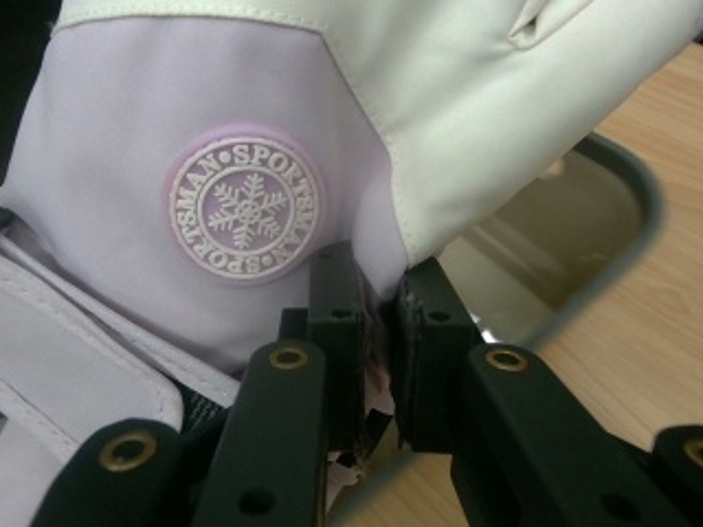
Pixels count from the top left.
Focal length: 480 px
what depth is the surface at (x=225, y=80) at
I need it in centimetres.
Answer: 8.1 cm.
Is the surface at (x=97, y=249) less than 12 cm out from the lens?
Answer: Yep.
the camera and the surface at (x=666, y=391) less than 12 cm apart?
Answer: Nope.
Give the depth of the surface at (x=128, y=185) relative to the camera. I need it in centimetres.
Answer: 8.6 cm.
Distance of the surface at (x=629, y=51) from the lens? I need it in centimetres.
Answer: 8.4 cm.
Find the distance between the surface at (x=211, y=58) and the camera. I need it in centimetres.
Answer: 8.0 cm.
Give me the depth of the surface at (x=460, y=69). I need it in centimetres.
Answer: 8.3 cm.
